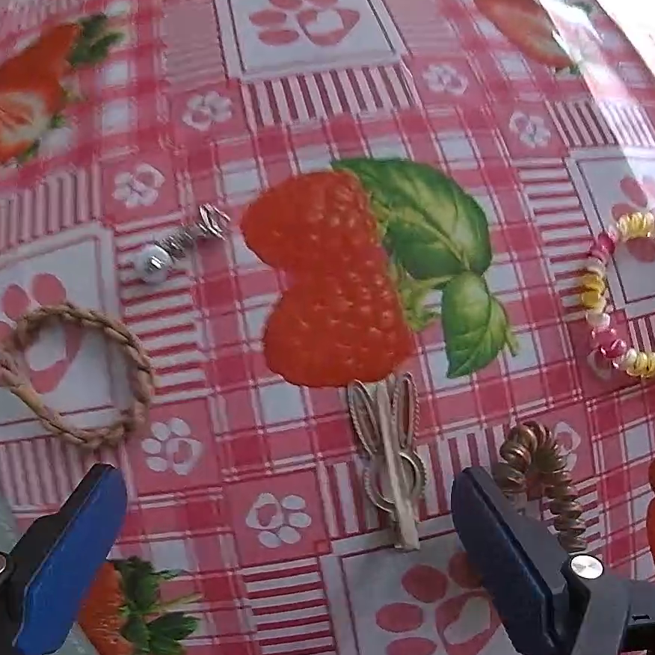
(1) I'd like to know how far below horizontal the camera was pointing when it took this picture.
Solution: 79°
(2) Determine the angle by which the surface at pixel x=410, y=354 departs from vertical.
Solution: 90°
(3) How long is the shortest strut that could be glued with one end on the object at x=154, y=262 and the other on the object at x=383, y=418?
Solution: 2.5in
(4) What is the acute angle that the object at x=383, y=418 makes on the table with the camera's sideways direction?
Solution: 82°
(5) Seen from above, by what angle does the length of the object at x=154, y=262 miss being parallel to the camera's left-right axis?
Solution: 40°
